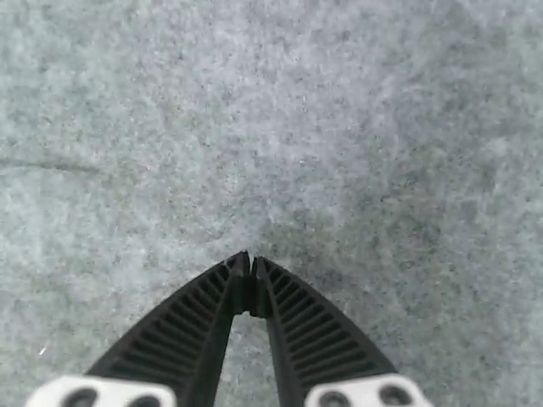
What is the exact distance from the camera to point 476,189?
0.14m

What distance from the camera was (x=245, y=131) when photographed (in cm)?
14.1

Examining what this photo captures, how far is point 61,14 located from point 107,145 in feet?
0.19

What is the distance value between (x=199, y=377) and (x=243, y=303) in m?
0.04

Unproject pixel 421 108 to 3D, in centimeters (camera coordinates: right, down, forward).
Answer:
(5.1, -3.5, 14.0)

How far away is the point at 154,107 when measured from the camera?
143mm

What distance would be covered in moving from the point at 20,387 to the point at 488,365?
0.523ft

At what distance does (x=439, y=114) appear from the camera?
0.14 metres

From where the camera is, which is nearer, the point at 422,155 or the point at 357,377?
the point at 357,377

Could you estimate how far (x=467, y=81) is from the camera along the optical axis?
141 millimetres

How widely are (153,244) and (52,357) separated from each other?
0.05m

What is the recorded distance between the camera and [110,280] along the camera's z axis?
135 mm

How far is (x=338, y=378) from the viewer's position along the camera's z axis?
0.265ft

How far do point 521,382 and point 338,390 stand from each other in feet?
0.30

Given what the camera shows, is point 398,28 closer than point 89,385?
No

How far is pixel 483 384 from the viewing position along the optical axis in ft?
0.42

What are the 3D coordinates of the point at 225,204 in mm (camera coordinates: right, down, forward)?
(-20, 0, 138)

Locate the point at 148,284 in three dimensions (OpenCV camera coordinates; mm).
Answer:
(-46, 28, 134)

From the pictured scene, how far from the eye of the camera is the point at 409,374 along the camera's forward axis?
12.9 centimetres

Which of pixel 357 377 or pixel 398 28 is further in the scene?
pixel 398 28

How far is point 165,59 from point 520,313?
156 mm
